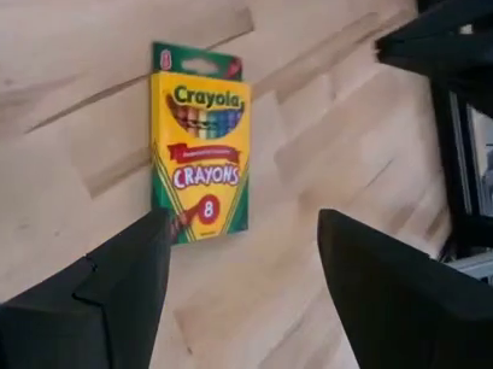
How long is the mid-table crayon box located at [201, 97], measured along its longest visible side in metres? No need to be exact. I'd guess 0.11 m.
